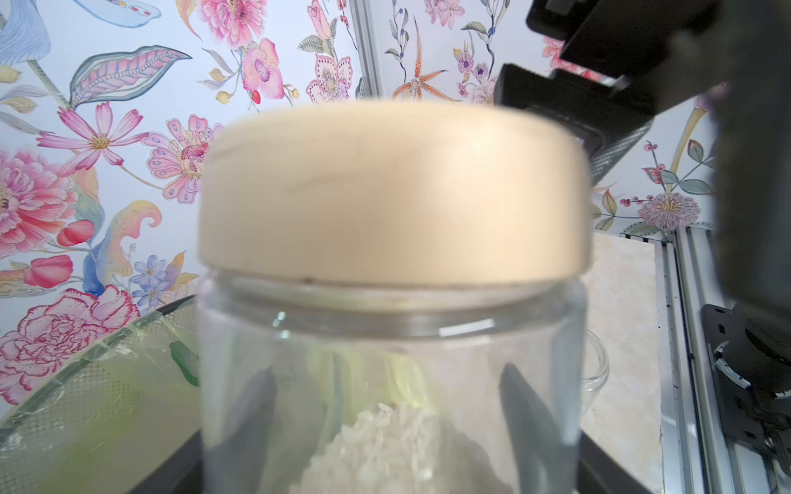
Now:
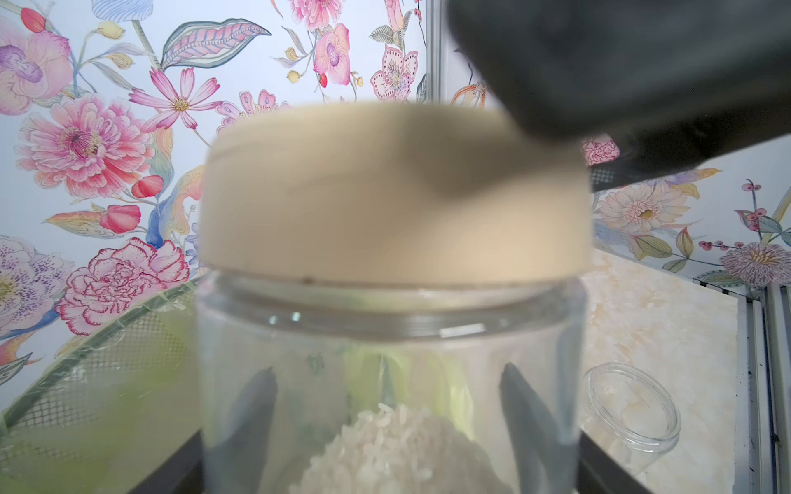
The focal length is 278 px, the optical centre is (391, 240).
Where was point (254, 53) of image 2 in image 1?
[175, 79]
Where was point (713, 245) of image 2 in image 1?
[631, 201]
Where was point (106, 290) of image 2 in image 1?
[44, 350]
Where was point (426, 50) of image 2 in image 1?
[358, 55]
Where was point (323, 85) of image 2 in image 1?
[256, 102]
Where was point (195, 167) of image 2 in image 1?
[129, 204]
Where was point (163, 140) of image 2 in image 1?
[86, 182]
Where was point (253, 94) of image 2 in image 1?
[182, 120]
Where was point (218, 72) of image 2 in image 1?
[138, 103]
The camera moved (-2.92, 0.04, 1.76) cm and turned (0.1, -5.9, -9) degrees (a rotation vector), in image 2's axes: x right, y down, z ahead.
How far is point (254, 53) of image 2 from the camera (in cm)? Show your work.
In image 1: (175, 79)
Lens distortion: small, but non-square pixels can throw off triangulation
Depth by eye ≈ 44.2 cm
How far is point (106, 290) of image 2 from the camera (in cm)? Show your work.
In image 1: (44, 350)
Lens distortion: small
With the camera's turn undone = (44, 350) rotated by (-0.1, 5.9, 9) degrees = (98, 291)
Parallax in x = 98 - 106 = -8 px, too small to triangulate
Depth by eye ≈ 40.3 cm
